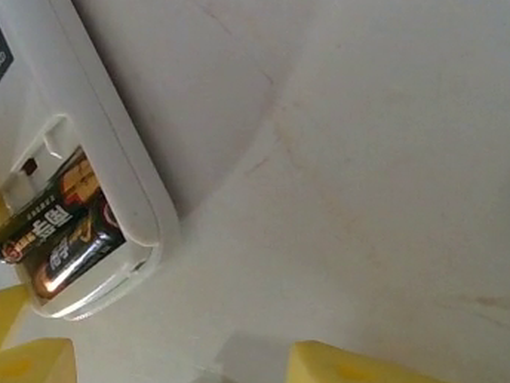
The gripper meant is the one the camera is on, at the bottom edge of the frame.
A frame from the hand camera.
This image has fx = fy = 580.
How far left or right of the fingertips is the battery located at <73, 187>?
left 2.2 centimeters
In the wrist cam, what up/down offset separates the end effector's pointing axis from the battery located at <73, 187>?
up 1.3 centimeters
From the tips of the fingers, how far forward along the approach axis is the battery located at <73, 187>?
3.5 centimeters
